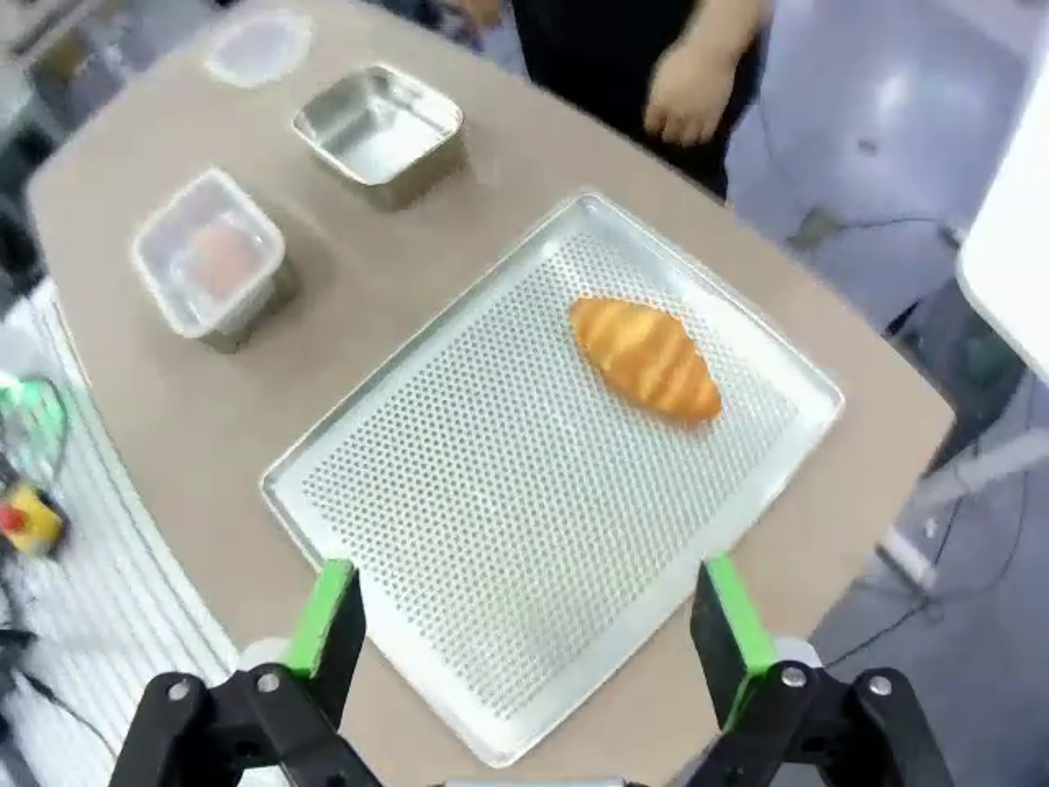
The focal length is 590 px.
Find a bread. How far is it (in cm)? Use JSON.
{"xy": [643, 359], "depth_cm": 43.9}
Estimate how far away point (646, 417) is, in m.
0.471
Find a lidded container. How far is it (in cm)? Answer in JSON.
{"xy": [215, 261], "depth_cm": 56.7}
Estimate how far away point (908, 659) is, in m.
1.127
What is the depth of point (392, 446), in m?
0.482
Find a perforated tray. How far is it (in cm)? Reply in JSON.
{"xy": [494, 543], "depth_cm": 45.1}
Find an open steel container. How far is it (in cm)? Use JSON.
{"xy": [381, 133], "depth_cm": 60.9}
